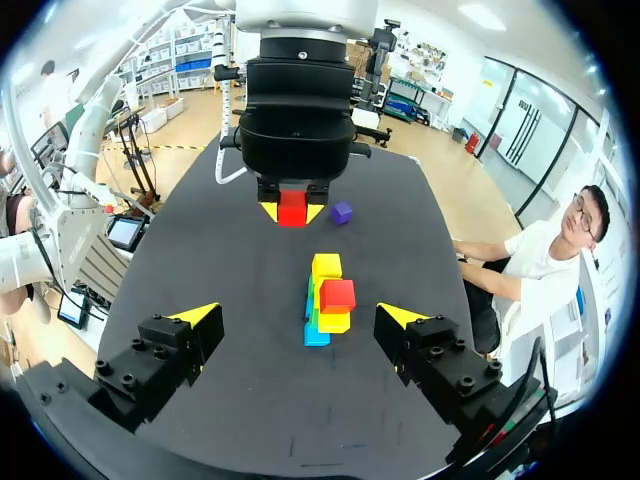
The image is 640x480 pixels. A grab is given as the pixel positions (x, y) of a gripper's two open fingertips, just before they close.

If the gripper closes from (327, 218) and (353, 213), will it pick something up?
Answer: Yes

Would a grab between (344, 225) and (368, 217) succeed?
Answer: No

